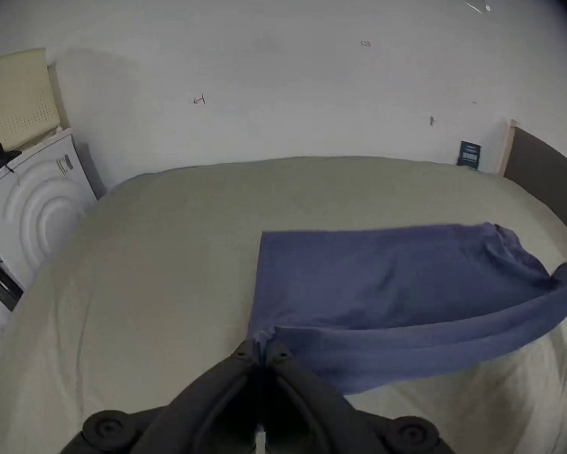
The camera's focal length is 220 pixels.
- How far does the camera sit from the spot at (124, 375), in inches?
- That's 7.3 in.
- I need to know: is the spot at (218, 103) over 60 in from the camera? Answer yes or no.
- no
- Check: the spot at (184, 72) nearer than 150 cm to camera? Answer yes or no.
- yes
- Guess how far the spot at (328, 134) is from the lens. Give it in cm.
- Approximately 81.7 cm.
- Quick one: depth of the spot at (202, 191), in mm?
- Depth: 595 mm.
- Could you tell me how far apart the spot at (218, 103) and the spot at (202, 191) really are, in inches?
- Approximately 15.5 in.
